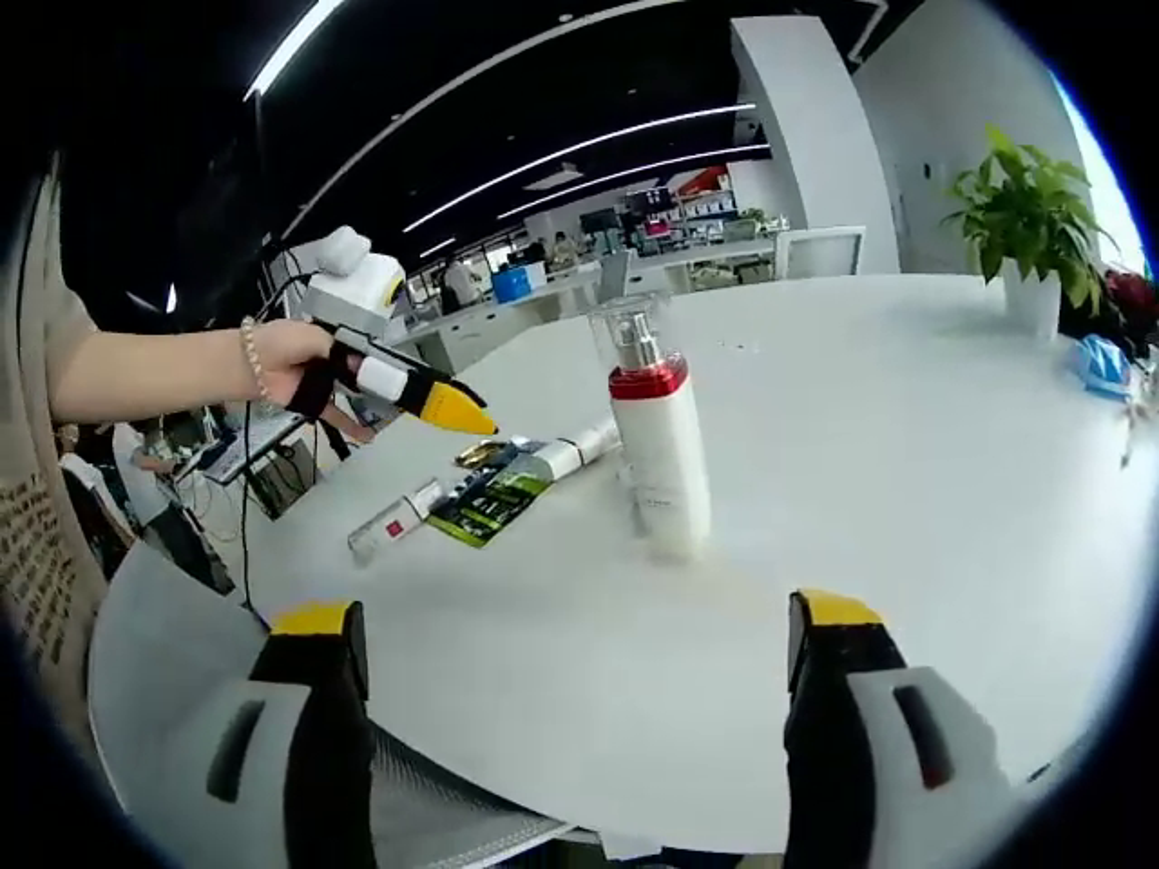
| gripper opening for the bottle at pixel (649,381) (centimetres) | 4.2 |
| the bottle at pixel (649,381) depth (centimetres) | 18.3 |
